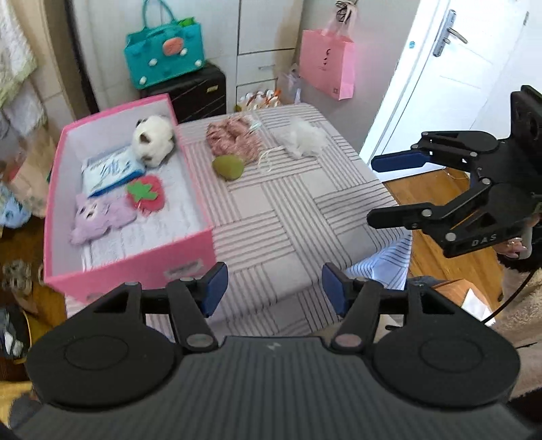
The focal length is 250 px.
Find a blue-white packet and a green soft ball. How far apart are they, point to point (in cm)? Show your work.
Blue-white packet: pixel (108, 169), depth ~ 37.7 cm
Green soft ball: pixel (229, 166), depth ~ 40.1 cm
Difference across the image ~ 22.0 cm
Depth difference = 40.1 - 37.7 = 2.4 cm
Total distance = sqrt(difference across the image**2 + depth difference**2) = sqrt(22.0**2 + 2.4**2) = 22.1 cm
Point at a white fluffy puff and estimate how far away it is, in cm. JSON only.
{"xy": [301, 137], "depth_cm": 44.3}
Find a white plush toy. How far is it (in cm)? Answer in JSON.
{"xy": [154, 139], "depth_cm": 35.8}
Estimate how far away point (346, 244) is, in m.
0.378
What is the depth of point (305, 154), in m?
0.472
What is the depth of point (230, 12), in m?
0.855
